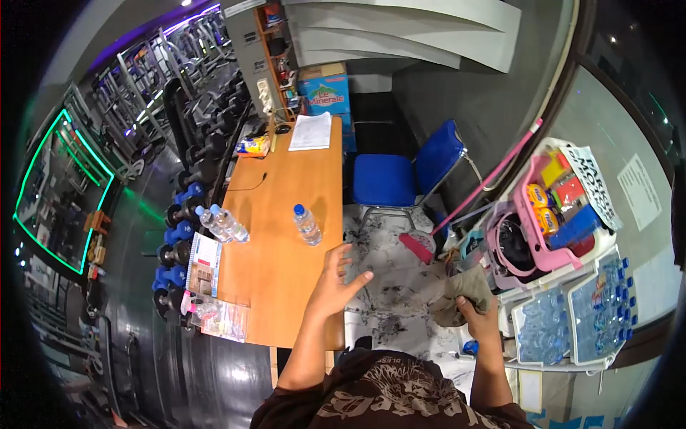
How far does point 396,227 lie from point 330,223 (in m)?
0.997

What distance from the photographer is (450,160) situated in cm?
106.3

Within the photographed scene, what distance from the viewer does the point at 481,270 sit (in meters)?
0.317

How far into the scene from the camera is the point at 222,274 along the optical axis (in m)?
0.814

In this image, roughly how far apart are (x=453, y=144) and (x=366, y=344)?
138.1cm

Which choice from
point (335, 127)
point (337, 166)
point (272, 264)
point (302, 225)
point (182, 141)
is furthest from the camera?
point (182, 141)

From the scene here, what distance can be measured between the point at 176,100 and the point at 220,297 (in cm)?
167.6

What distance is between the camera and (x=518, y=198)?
2.031 feet

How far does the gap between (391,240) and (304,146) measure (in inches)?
38.14

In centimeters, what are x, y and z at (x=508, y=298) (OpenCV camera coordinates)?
(68.8, 36.1, 74.7)

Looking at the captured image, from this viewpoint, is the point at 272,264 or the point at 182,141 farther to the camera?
the point at 182,141

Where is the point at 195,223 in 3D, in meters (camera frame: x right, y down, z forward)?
(-0.753, 0.032, 0.862)

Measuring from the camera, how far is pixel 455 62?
1.056 meters

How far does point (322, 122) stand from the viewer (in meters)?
1.255

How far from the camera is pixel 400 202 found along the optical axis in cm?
130.3

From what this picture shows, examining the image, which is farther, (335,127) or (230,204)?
(335,127)

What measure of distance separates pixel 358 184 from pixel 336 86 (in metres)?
0.823

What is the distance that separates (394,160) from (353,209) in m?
0.800

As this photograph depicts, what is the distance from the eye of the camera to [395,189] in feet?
4.453

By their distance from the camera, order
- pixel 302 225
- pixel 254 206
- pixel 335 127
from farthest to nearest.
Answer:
pixel 335 127, pixel 254 206, pixel 302 225

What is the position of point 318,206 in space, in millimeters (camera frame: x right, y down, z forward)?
(-150, -40, 941)

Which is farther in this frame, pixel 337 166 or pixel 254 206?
pixel 337 166

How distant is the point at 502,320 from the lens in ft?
2.683
